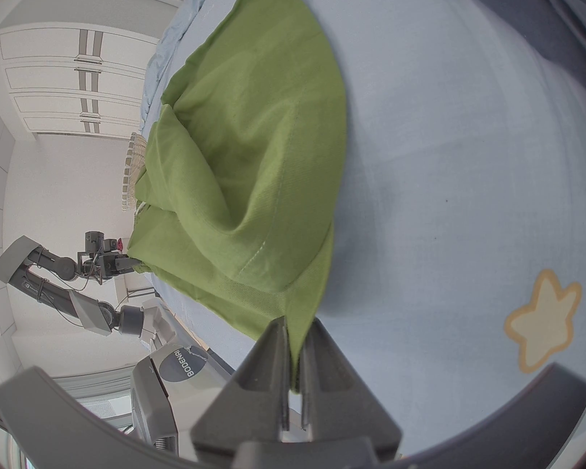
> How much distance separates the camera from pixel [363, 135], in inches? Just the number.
2.8
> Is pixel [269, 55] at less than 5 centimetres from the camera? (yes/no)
no
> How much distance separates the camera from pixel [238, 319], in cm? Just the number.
12.4
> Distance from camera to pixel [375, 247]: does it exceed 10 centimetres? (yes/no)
no
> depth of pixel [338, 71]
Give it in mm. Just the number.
71
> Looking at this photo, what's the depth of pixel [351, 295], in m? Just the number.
0.082
